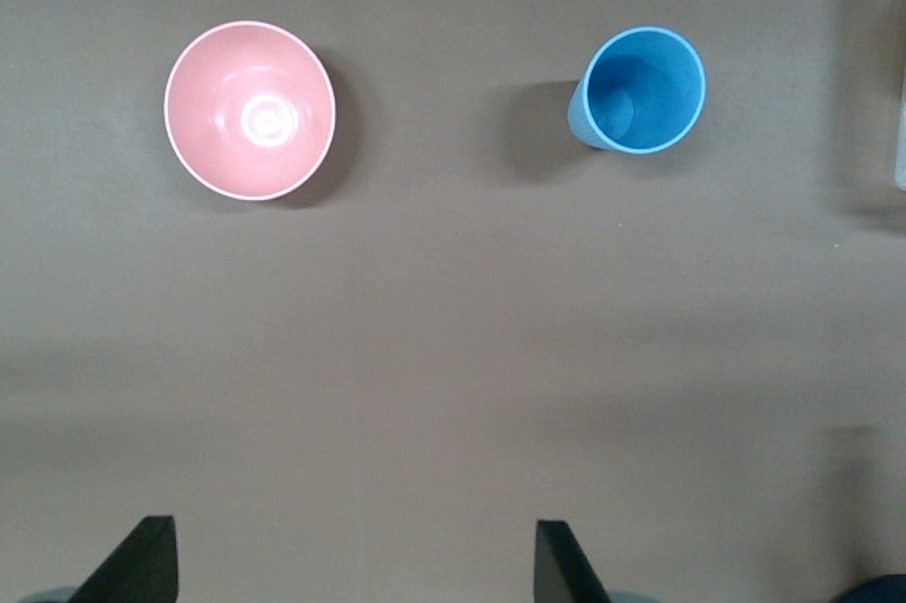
**Question:** What's the remaining forward stroke to the pink bowl @ x=248, y=92?
Options: 235 mm | 145 mm | 381 mm | 618 mm
**Answer:** 381 mm

**Question:** left or right of the jaws: the pink bowl @ x=248, y=92
Options: right | left
**Answer:** left

